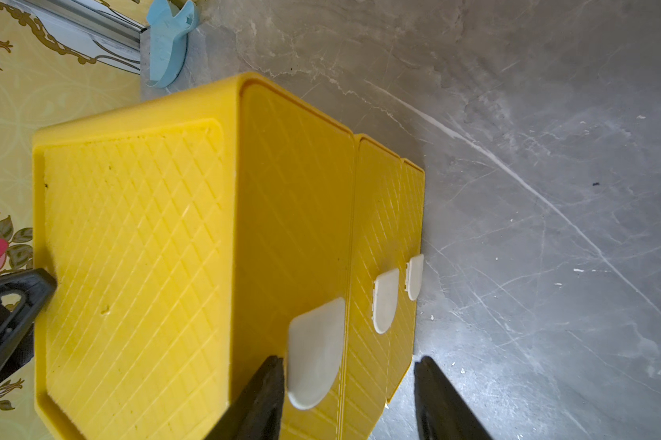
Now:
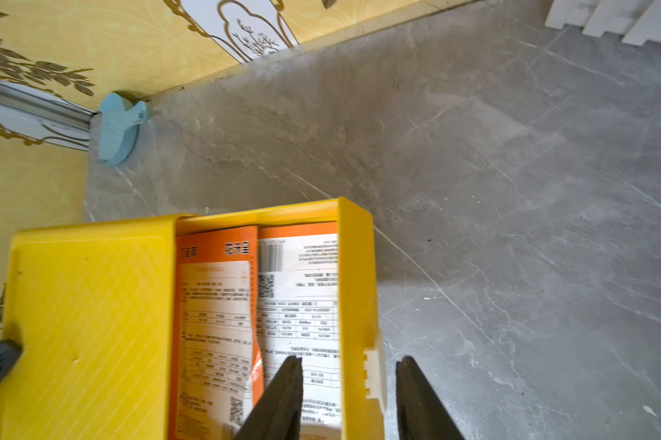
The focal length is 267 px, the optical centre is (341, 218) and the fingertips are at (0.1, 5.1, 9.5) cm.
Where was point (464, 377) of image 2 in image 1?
[630, 388]
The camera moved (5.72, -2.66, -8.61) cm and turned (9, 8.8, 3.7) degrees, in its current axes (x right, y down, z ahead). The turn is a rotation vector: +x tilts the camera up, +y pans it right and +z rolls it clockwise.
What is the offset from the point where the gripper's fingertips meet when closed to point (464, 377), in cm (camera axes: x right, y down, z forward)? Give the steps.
Same point in image 1: (630, 388)
Lens distortion: small
Corrected for the turn = (630, 388) rotated by (-9, -8.8, -3.7) degrees = (587, 404)
Parallax in x = 587 − 464 = 123 px
Pixels from centre = 587 − 341 = 246 px
Depth = (focal length × move right − pixels from centre × move ahead) ÷ parallax = (267 × 5.72 − 246 × (-8.61)) ÷ 123 = (1527.24 − (-2118.06)) ÷ 123 = 3645.3 ÷ 123 = 29.6 cm
Right of the camera ≈ 13.6 cm
Down from the camera ≈ 16.5 cm
Offset = (right, down, depth) − fingertips = (13.6, 16.5, 29.6) − (0.1, 5.1, 9.5) = (13.5, 11.4, 20.1) cm
Between the fingers? no
